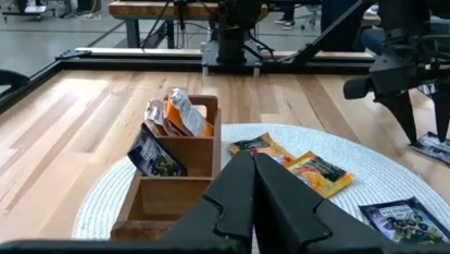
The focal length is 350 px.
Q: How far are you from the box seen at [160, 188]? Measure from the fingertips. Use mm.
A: My estimate: 220mm.
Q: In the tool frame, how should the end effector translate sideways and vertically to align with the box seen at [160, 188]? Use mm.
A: Shift 69mm left and 116mm down.
